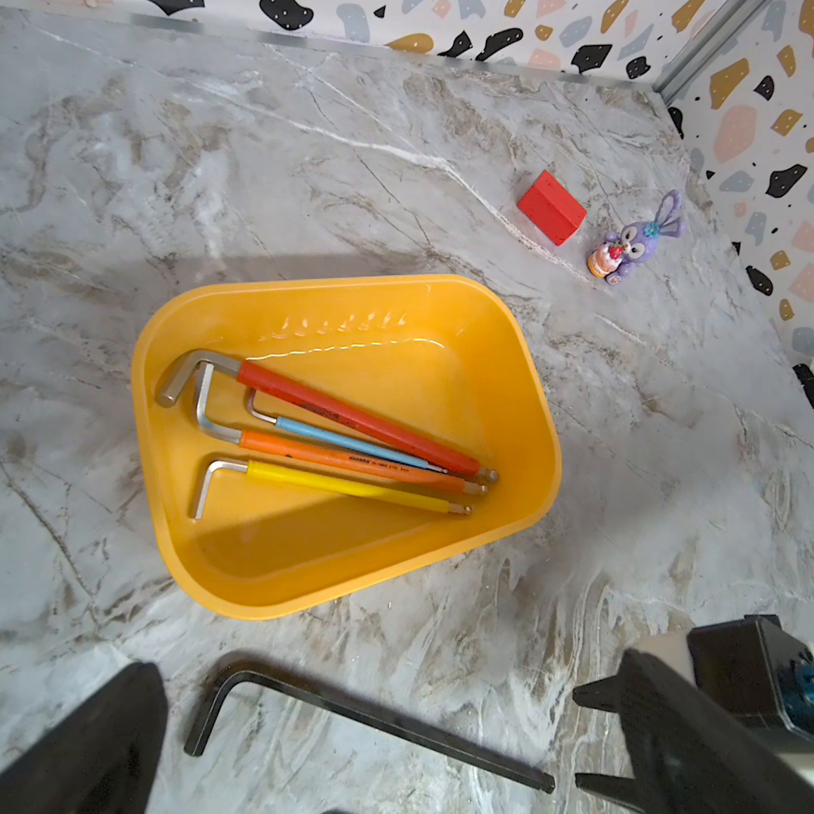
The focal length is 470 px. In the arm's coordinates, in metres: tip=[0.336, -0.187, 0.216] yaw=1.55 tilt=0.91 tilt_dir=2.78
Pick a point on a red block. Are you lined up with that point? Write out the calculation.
Red block: pixel (551, 208)
Going straight down, the gripper lands at: (253, 639)
Error right in the image ≈ 0.232 m
Error up in the image ≈ 0.341 m
Image right, in the arm's axes = (cos(yaw), sin(yaw)) = (cos(1.55), sin(1.55)) = (0.021, 1.000)
Image up, in the arm's axes = (-sin(yaw), cos(yaw)) = (-1.000, 0.021)
Move = error right × image right + error up × image up = 0.232 × (0.021, 1.000) + 0.341 × (-1.000, 0.021) = (-0.336, 0.239) m
Target = tip + move = (0.336, -0.187) + (-0.336, 0.239) = (0.000, 0.052) m
Distance to move = √((-0.336)² + 0.239²) = 0.412 m
Lined up (within 0.02 m)? 0.412 ≥ 0.02, so no
